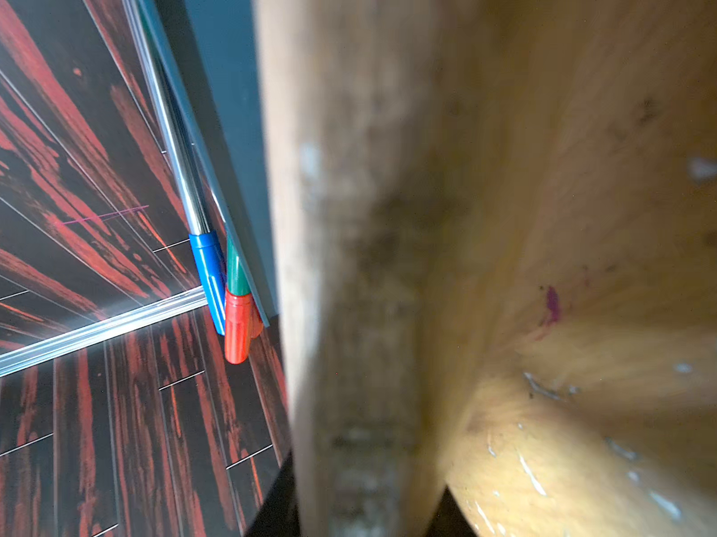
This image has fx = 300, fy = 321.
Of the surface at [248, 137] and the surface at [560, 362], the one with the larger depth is the surface at [248, 137].
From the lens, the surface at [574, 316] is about three inches away.
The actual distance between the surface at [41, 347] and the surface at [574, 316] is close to forty-three inches.
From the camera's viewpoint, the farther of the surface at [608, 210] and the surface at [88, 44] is the surface at [88, 44].
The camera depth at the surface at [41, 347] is twenty-nine inches.
